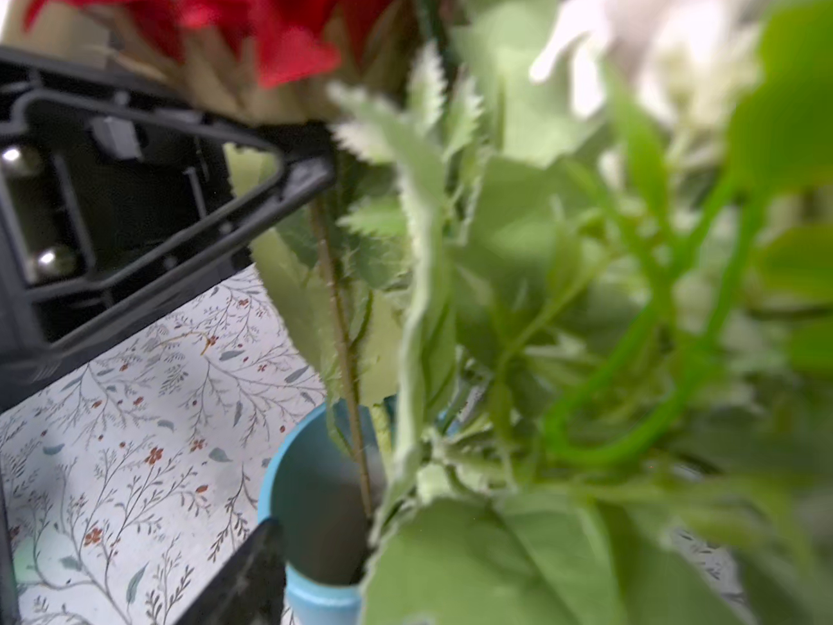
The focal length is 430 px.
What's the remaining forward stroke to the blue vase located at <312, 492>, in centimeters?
around 5.2 cm
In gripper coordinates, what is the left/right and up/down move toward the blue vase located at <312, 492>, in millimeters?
left by 39 mm, then down by 47 mm
